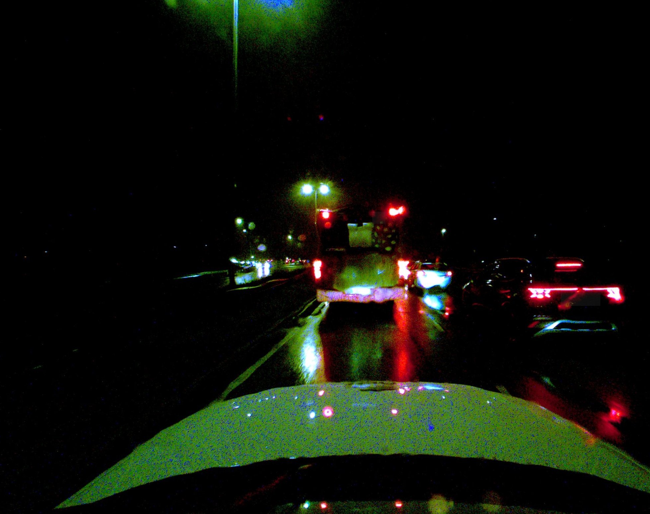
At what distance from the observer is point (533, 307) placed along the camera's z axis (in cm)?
480

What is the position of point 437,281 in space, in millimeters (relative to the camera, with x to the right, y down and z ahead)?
(5347, 1167, 14780)

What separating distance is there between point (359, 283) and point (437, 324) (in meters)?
2.44

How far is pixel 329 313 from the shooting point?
9.49 m

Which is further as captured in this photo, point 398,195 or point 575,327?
point 398,195

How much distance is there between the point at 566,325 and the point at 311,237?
6.22 m

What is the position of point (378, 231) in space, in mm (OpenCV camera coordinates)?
(1483, -703, 8794)

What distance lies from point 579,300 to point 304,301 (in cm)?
878

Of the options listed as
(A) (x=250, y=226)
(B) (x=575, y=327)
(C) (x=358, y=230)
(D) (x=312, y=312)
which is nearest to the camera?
(B) (x=575, y=327)

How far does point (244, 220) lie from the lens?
71.9m

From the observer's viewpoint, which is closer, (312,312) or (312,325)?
(312,325)

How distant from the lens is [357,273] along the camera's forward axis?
884cm

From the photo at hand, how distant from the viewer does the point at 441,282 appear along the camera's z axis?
48.3ft

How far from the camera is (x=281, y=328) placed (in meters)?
7.62

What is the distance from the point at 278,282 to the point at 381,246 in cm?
701

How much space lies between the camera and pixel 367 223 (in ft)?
28.9

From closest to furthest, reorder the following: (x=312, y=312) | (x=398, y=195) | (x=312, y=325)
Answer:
1. (x=312, y=325)
2. (x=312, y=312)
3. (x=398, y=195)

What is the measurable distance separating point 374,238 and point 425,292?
7340mm

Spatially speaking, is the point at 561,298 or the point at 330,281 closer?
the point at 561,298

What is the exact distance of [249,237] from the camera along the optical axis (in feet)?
220

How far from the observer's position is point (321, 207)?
9.09 meters

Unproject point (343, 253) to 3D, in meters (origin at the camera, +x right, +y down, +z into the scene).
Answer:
(0.51, -0.10, 8.88)

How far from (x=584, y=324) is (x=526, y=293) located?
910 mm
